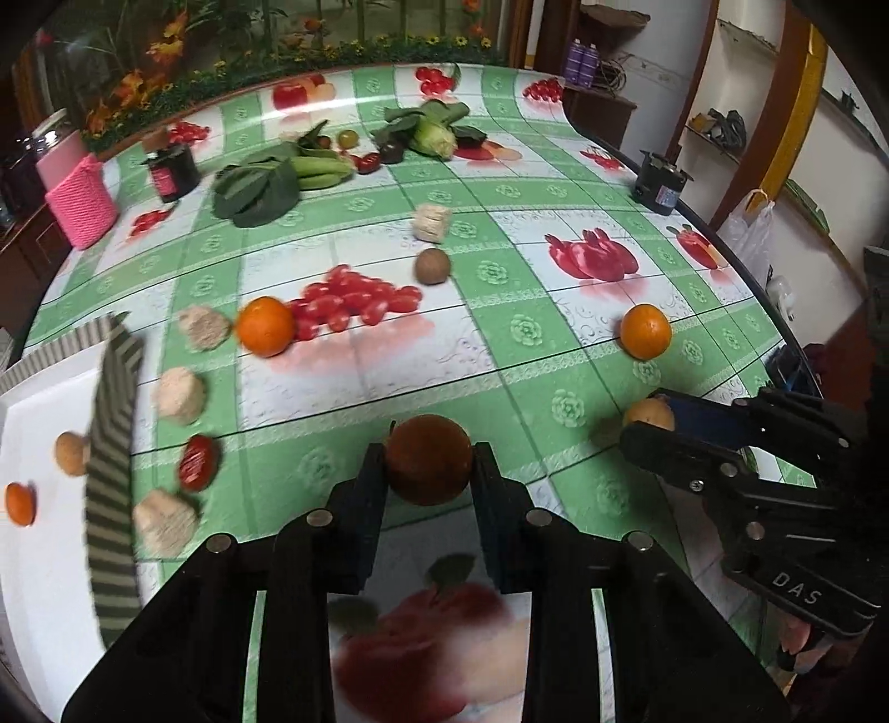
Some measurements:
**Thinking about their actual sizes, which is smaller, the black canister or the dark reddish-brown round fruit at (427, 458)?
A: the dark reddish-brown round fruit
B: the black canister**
A

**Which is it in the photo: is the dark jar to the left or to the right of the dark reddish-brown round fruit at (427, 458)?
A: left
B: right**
A

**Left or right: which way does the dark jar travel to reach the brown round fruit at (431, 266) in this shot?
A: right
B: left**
A

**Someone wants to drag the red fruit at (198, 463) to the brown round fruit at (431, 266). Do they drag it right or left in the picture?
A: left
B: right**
B

